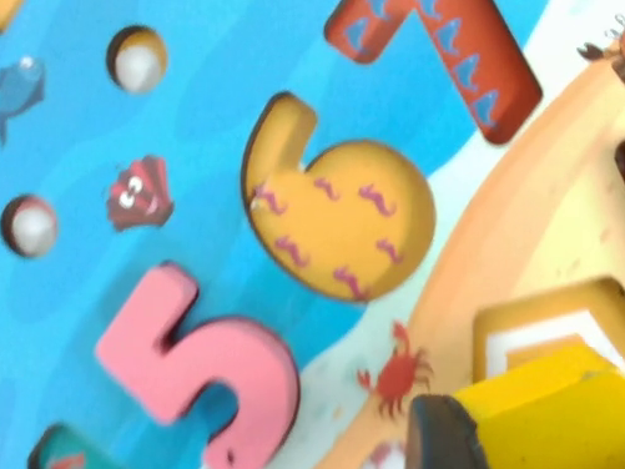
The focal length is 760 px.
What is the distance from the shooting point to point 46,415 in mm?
148

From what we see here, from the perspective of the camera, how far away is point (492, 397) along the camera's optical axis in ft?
0.365

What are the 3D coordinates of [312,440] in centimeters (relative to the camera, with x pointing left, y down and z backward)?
(0.0, 3.8, -13.9)

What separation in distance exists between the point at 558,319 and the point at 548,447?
0.100ft

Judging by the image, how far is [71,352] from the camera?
147 mm

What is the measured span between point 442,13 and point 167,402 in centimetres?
8.6

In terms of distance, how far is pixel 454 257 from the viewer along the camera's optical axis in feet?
0.447

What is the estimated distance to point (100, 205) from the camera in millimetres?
147

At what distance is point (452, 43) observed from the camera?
13.8cm

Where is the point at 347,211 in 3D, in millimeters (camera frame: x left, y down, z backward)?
(-6, -4, -140)

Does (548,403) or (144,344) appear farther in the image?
(144,344)

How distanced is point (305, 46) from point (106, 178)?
0.046m

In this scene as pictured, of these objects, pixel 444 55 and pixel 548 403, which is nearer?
pixel 548 403

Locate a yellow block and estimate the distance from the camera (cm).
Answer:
(588, 449), 10.9 cm

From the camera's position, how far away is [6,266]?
15.1 centimetres

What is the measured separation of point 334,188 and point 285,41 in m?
0.029

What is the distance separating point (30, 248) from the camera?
0.149 meters
